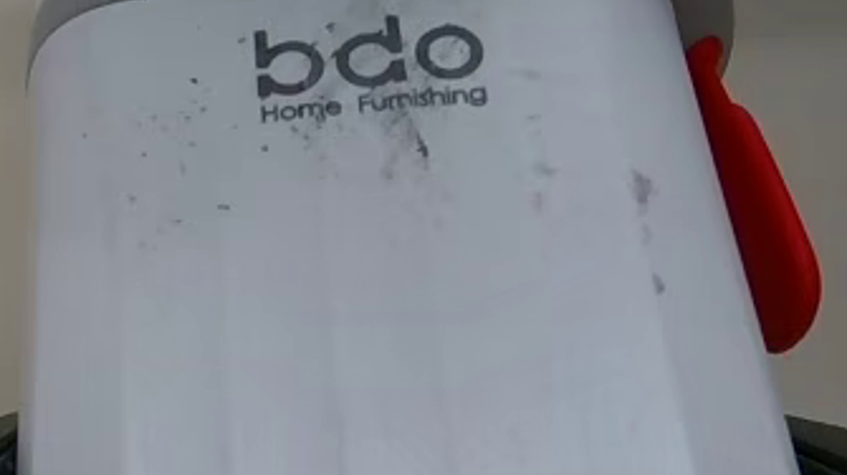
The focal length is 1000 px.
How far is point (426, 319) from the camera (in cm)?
7.4
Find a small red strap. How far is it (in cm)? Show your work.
Pixel: (779, 253)
Edges: (717, 42), (802, 338)
Size in pixels = √((802 − 717)² + (338 − 42)²) = 308 px
True size ≈ 3.1 cm
Distance from the camera = focal length × true size ÷ size in pixels = 1000 × 3.1 ÷ 308 = 10.1 cm
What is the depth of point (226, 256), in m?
0.078
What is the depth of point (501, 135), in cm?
8.0
